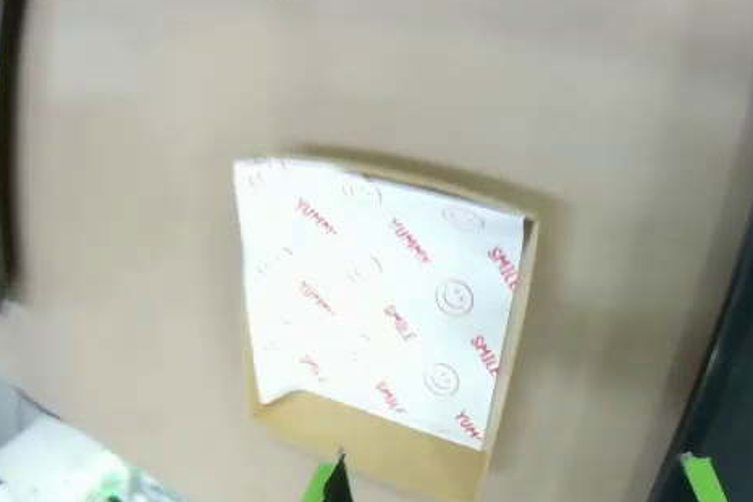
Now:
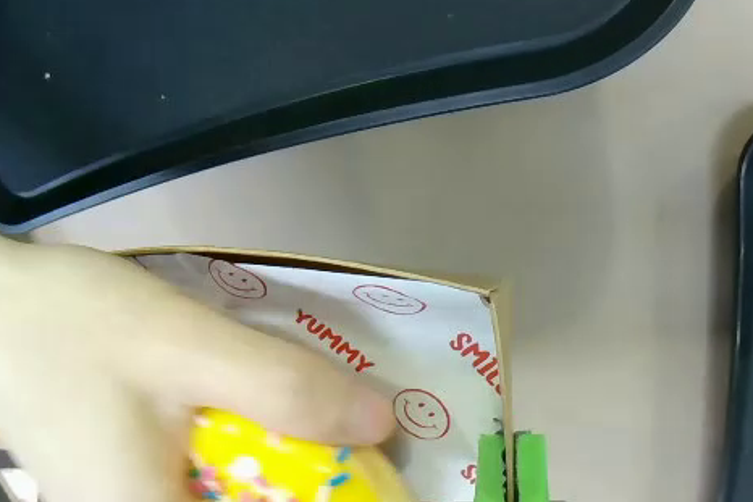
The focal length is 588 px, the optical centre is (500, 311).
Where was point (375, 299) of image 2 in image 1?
moved
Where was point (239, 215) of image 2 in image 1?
out of view
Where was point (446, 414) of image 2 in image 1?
moved
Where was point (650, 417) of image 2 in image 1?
[666, 105]
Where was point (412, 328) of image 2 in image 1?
moved
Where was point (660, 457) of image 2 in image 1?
[664, 185]
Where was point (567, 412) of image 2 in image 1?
[547, 62]
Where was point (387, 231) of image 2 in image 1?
out of view
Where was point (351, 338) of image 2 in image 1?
moved
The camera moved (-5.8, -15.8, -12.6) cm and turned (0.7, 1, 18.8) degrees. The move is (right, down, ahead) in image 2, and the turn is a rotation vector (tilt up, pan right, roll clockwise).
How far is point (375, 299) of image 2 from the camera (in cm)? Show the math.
In image 1: it moved, so can't triangulate
Depth by eye ≈ 14.3 cm
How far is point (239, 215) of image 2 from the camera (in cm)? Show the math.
In image 1: out of view, so can't triangulate
Depth by eye ≈ 32.3 cm
